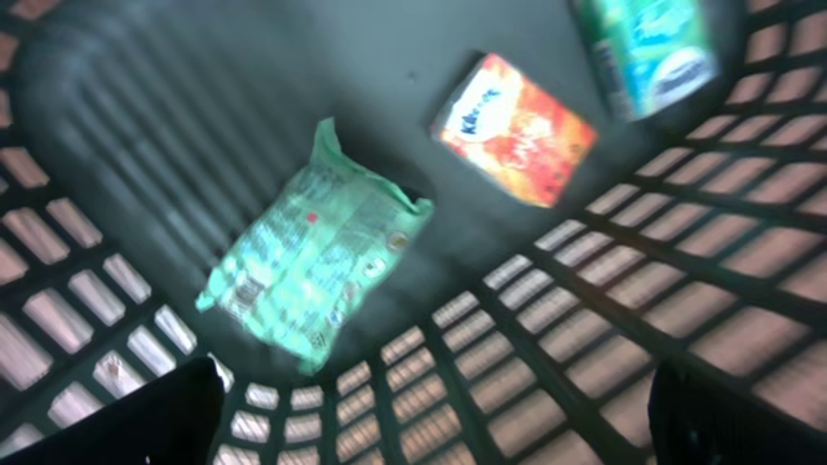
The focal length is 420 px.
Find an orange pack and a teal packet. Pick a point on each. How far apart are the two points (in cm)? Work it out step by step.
Orange pack: at (507, 127), depth ≈ 21.9 cm
Teal packet: at (317, 252), depth ≈ 22.3 cm
Offset in the image plane ≈ 11.9 cm
Depth offset = 22.3 − 21.9 = 0.4 cm
Total distance = √(offset in the image plane² + depth offset²) = √(11.9² + 0.4²) = 11.9 cm
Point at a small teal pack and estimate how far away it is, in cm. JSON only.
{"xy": [648, 38], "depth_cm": 21.5}
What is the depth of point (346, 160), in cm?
21.5
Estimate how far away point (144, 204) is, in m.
0.226
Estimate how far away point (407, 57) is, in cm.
23.0
